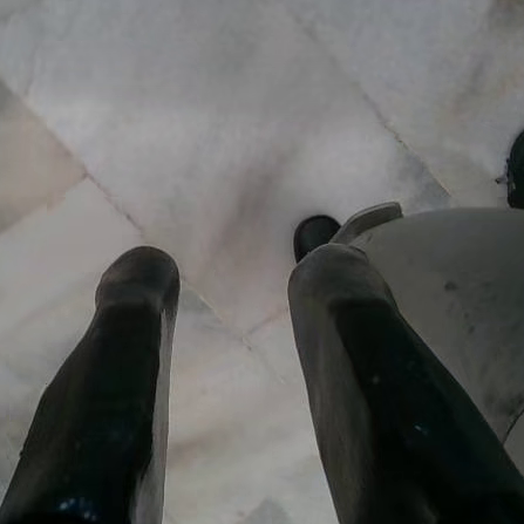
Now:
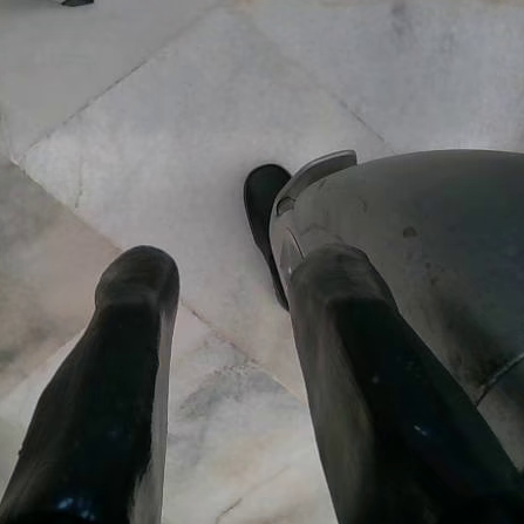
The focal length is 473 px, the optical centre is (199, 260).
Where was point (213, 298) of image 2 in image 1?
[150, 204]
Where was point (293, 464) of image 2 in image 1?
[212, 389]
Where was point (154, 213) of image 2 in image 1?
[100, 111]
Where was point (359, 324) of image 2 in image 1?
on the gripper
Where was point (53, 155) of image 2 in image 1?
[8, 40]
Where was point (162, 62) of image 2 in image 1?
out of view
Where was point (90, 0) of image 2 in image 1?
out of view
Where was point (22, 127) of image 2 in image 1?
out of view
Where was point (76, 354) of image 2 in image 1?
on the gripper
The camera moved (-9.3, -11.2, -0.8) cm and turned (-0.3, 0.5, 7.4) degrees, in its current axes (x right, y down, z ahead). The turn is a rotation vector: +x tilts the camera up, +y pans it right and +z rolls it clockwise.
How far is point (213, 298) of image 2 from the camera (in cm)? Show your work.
Same point in image 1: (150, 204)
Lens distortion: small
Without the rotation = (150, 204) rotated by (0.3, -0.5, -7.4) degrees = (139, 208)
Disparity in y = 208 - 298 = -90 px
Pixels from centre = 208 - 260 = -52 px
Depth = (focal length × move down - pixels from centre × move ahead) / disparity = (473 × (-11.2) - (-52) × (-0.8)) / (-90) = (-5297.6 - 41.6) / (-90) = -5339.2 / (-90) = 59.3 cm
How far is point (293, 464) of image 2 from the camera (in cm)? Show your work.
Same point in image 1: (212, 389)
Lens distortion: small
Without the rotation = (212, 389) rotated by (0.3, -0.5, -7.4) degrees = (224, 384)
Disparity in y = 384 - 464 = -80 px
Pixels from centre = 384 - 260 = 124 px
Depth = (focal length × move down - pixels from centre × move ahead) / disparity = (473 × (-11.2) - 124 × (-0.8)) / (-80) = (-5297.6 - (-99.2)) / (-80) = -5198.4 / (-80) = 65.0 cm
